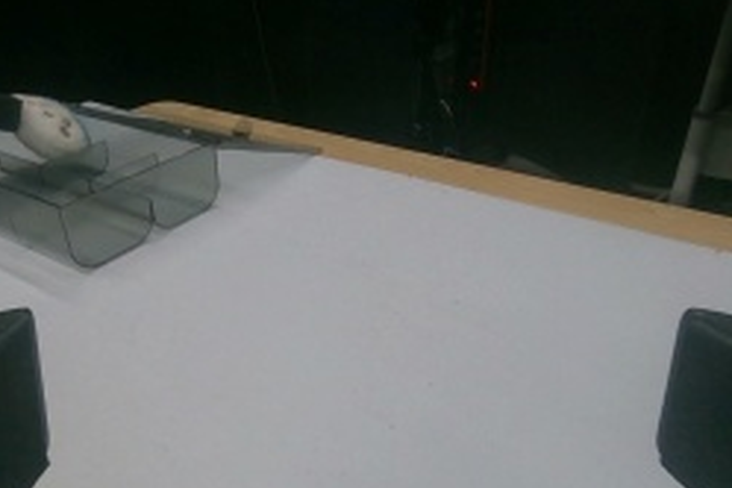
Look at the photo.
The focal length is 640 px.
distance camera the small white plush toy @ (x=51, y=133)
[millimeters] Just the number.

462

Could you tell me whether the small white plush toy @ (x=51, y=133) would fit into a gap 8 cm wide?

Yes.

